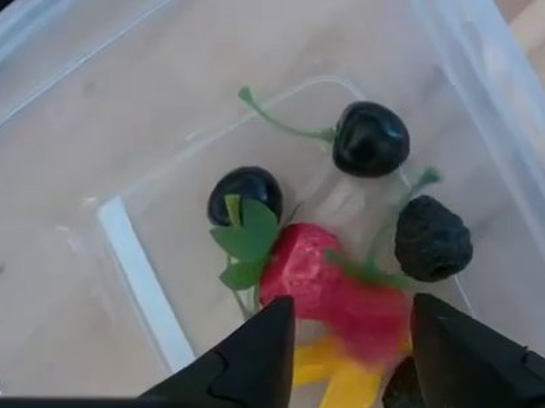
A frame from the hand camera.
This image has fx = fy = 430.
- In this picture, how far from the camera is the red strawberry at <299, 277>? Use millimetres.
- Approx. 137 mm.
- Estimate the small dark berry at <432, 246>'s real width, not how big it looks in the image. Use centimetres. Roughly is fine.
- Approx. 2 cm.
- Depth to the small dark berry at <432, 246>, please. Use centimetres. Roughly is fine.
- Approx. 13 cm.
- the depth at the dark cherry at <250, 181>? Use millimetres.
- Approx. 144 mm.
